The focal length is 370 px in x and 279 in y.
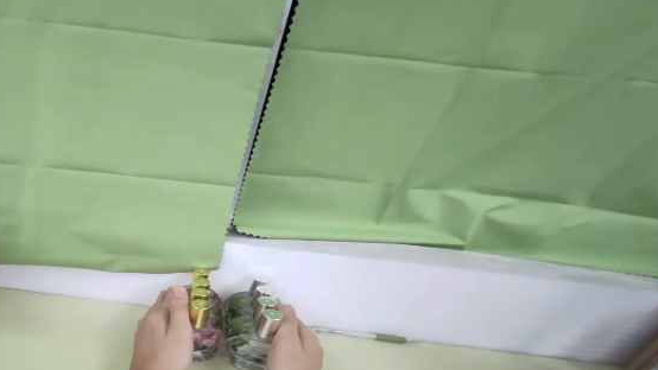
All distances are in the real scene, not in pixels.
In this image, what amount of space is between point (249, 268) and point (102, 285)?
196 mm

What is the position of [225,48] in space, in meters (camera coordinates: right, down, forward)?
(-0.102, -0.179, 0.398)

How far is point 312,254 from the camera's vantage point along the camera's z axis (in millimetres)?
474

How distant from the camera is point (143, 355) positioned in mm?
288

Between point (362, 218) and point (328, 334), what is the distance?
0.219 meters

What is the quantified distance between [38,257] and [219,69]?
35.4 centimetres

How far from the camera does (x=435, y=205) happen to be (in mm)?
620

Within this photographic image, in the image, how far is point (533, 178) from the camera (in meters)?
0.641

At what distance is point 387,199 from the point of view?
0.594 meters

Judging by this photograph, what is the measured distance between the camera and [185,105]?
396mm

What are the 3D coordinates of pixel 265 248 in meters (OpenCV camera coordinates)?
(-0.070, 0.101, 0.459)

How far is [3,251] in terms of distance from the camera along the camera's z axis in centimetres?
34.0

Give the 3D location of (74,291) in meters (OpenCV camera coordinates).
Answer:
(-0.314, 0.179, 0.391)

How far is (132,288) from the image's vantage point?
40.9 centimetres

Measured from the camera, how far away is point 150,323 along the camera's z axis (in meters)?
0.325
